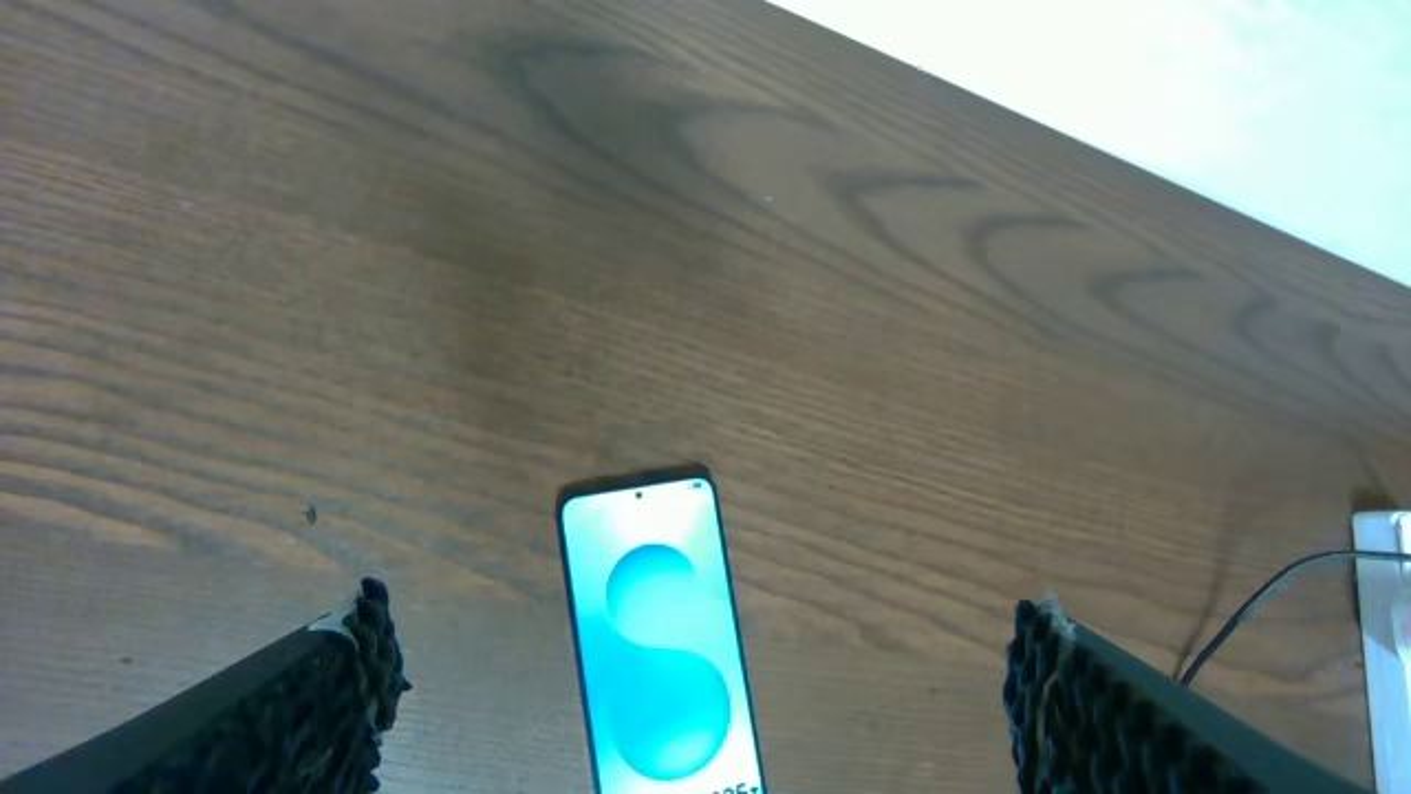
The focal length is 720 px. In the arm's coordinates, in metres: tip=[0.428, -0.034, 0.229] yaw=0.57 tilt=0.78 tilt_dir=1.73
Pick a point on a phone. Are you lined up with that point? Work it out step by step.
Phone: pixel (673, 742)
Where the gripper would land if lowered straight down: (507, 596)
Offset right in the image ≈ 0.074 m
Offset up in the image ≈ -0.061 m
Image right, in the arm's axes = (cos(yaw), sin(yaw)) = (cos(0.57), sin(0.57)) = (0.842, 0.540)
Image up, in the arm's axes = (-sin(yaw), cos(yaw)) = (-0.540, 0.842)
Move = offset right * image right + offset up * image up = 0.074 * (0.842, 0.540) + (-0.061) * (-0.540, 0.842) = (0.095, -0.011) m
New position = tip + move = (0.428, -0.034) + (0.095, -0.011) = (0.523, -0.045) m
Distance to move = sqrt(0.095^2 + (-0.011)^2) = 0.096 m
Lined up (within 0.02 m)? 0.096 >= 0.02, so no
